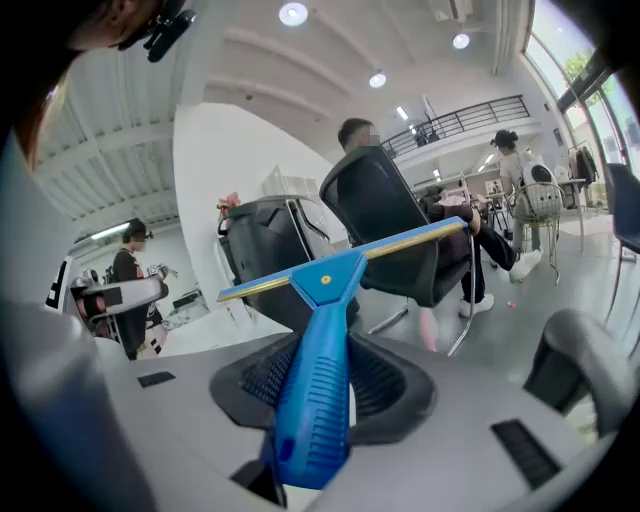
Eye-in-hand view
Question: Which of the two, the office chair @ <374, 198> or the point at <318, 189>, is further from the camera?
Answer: The point at <318, 189> is the farther one.

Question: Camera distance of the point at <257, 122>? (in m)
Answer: 2.142 metres.

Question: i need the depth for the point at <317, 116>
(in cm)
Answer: It's about 502.0 centimetres away.

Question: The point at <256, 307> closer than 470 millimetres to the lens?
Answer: no

